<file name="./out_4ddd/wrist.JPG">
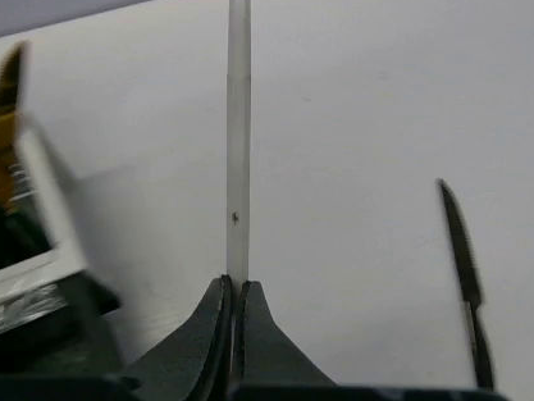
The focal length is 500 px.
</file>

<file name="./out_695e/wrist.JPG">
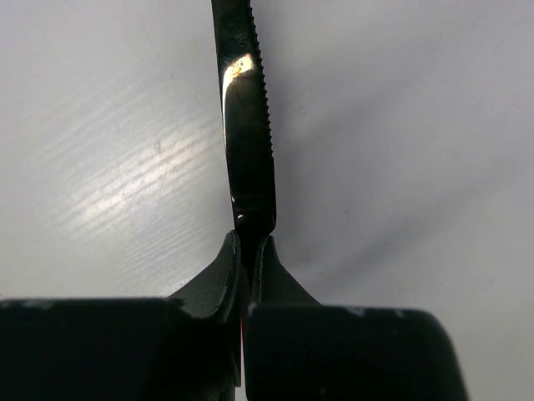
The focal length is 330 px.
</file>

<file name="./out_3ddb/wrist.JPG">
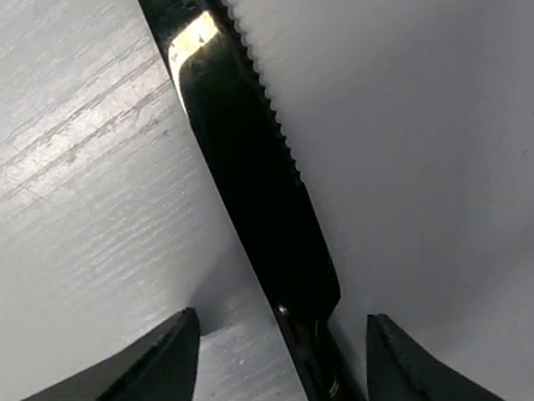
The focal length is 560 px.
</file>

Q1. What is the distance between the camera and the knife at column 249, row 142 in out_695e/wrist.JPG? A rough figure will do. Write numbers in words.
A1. five inches

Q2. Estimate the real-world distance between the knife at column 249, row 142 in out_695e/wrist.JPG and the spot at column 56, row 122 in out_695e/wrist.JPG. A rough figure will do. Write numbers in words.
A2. four inches

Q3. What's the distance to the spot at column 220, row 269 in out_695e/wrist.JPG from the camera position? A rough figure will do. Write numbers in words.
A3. four inches

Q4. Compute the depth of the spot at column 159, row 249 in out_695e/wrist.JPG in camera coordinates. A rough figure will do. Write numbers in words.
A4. seven inches

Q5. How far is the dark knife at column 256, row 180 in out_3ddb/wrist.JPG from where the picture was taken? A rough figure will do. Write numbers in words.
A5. five inches

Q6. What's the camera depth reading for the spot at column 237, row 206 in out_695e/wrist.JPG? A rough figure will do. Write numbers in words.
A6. five inches

